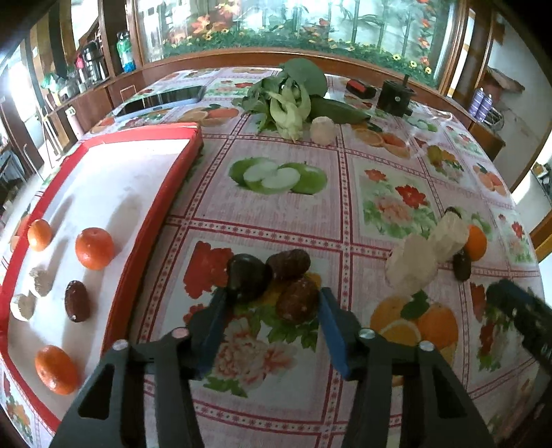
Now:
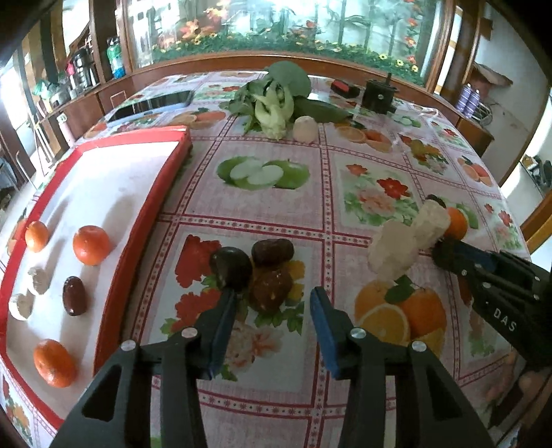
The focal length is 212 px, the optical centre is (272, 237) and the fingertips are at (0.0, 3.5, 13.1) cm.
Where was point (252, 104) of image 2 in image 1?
[267, 101]
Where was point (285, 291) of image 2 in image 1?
[302, 307]
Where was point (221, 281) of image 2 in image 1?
[234, 292]
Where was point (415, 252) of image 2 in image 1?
[435, 268]
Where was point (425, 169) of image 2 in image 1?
[442, 177]
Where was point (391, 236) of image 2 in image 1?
[412, 251]
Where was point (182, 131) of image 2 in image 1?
[193, 128]
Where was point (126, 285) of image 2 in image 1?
[131, 292]
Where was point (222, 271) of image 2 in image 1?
[235, 280]
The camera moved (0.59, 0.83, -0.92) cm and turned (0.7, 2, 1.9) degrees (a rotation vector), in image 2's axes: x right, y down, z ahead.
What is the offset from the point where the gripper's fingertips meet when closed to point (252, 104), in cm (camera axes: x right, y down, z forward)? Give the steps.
Match in image 1: (267, 101)
Lens distortion: too large to triangulate
Estimated depth ≈ 23.1 cm
Right of the camera ≈ -2.6 cm
Down from the camera ≈ -17.0 cm
From the fingertips = (right, down, depth) - fingertips = (-2.6, -17.0, 23.1) - (0.0, 3.5, 13.1) = (-2.6, -20.5, 10.0) cm
Is that point where the fingertips would close? no
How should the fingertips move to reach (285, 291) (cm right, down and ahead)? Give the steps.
Match in image 1: (302, 307)
Lens distortion: too large to triangulate
Estimated depth ≈ 12.1 cm
Right of the camera = (x - centre x) · depth / focal length = (285 - 272) · 12.1 / 212 = 0.7 cm
Down from the camera = (y - centre y) · depth / focal length = (291 - 237) · 12.1 / 212 = 3.1 cm
From the fingertips = (right, down, depth) - fingertips = (0.7, 3.1, 12.1) - (0.0, 3.5, 13.1) = (0.7, -0.4, -1.0) cm
Is that point where the fingertips would close? yes
